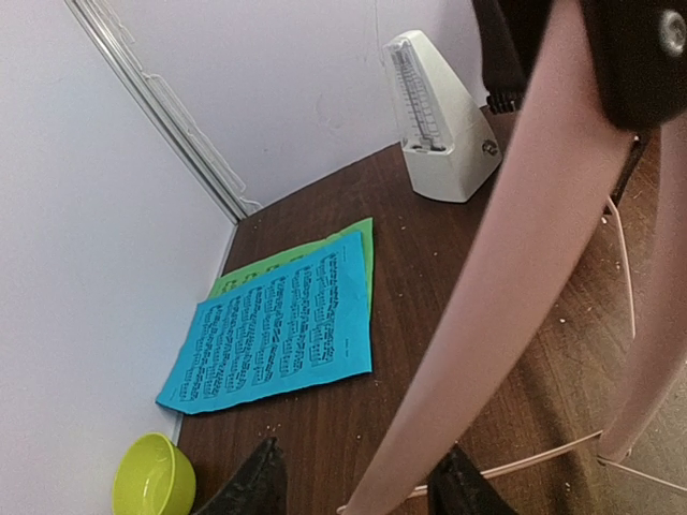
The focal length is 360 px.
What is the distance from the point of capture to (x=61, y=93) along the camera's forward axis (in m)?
0.389

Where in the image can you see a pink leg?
(515,247)

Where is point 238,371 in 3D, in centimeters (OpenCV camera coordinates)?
(-13.3, 12.0, 39.5)

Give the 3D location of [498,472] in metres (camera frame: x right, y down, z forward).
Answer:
(0.099, 0.139, 0.206)

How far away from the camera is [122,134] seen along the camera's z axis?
506 mm

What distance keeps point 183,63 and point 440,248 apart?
577 mm

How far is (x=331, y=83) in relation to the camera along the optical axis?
602 mm

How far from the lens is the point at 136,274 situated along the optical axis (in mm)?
454

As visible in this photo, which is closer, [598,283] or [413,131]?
[598,283]

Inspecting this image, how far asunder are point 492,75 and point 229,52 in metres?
0.549

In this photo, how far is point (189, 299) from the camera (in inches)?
21.23

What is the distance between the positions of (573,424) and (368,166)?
19.95 inches

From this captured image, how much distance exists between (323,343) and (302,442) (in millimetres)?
103

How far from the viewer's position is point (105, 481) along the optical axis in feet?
0.918

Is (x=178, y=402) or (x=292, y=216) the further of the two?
(x=292, y=216)

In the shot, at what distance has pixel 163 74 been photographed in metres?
0.561

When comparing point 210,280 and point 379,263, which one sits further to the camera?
point 210,280

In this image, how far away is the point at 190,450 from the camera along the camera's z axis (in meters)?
0.346
